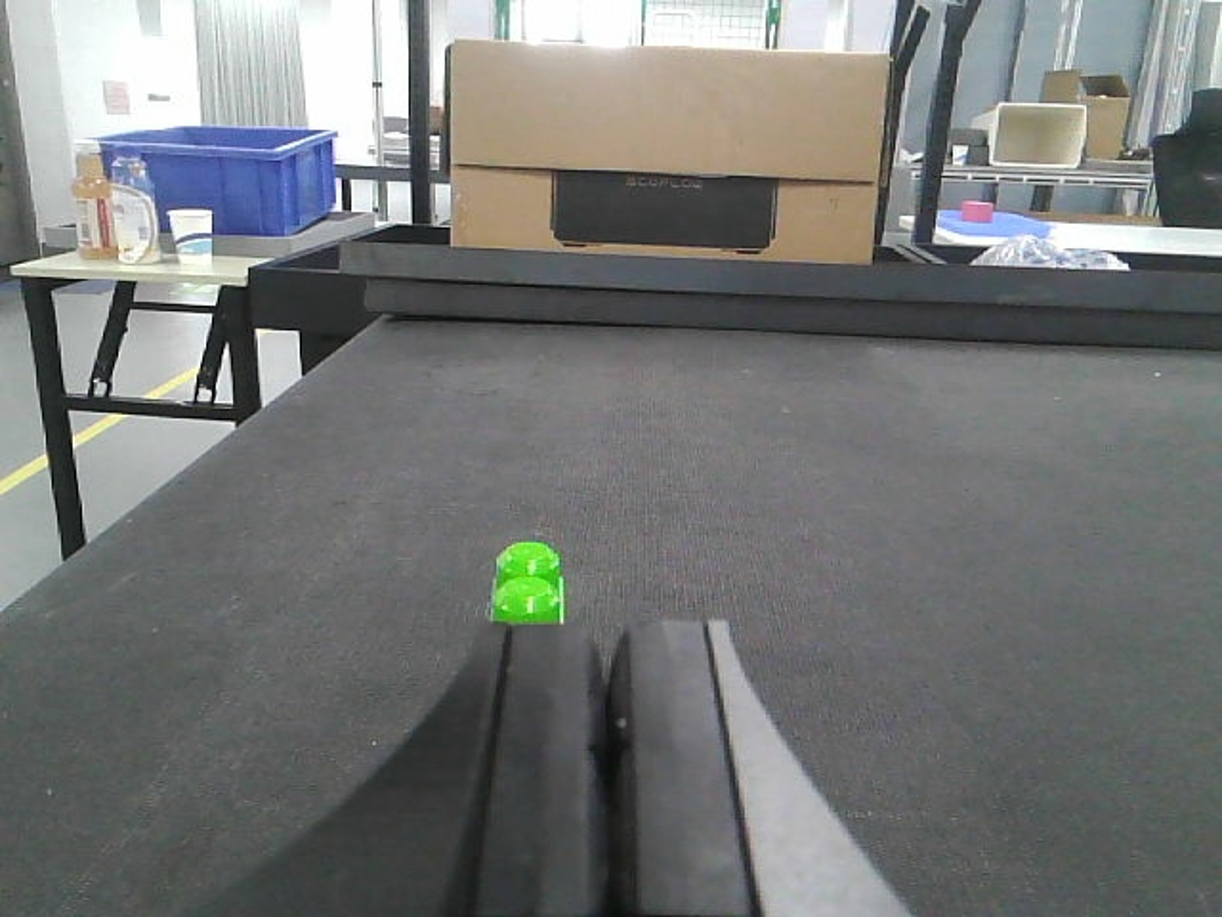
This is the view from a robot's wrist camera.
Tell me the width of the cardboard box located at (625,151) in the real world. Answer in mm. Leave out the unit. 223
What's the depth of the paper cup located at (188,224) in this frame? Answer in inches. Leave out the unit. 55.5
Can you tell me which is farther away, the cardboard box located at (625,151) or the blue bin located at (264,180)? blue bin
